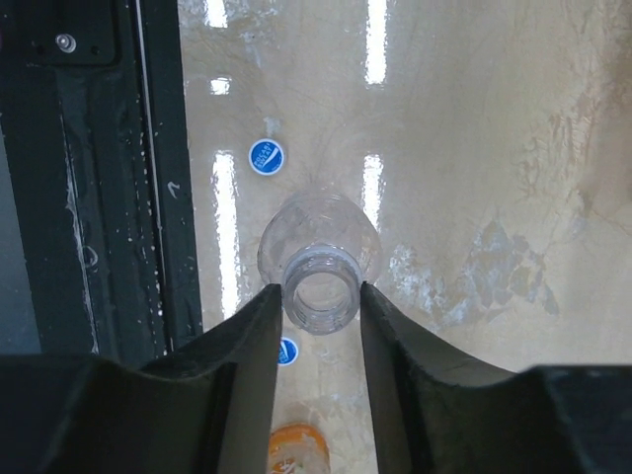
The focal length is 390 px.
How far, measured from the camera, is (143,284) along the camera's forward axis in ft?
1.13

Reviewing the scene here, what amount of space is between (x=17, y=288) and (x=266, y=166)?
24.6cm

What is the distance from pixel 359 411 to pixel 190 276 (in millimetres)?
212

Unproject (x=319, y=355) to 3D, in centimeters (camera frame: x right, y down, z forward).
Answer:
(-0.4, 10.7, 37.1)

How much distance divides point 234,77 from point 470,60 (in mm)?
193

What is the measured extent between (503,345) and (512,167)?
171 mm

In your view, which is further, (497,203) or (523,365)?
(497,203)

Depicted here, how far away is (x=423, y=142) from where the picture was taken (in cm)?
32.9

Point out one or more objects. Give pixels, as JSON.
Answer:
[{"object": "upright clear colourless plastic bottle", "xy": [321, 232]}]

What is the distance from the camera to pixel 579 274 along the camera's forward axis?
14.27 inches

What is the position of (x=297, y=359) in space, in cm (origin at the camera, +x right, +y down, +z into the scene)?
(-2.5, 11.2, 37.2)

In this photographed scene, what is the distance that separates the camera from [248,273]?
350mm

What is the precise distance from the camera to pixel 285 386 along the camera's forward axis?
0.38 m

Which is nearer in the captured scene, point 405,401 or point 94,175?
point 405,401

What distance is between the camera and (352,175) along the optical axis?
0.33 m

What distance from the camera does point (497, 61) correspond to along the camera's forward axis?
0.32 m

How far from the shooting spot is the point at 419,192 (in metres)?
0.34

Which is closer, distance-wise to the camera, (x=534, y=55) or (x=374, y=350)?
(x=374, y=350)
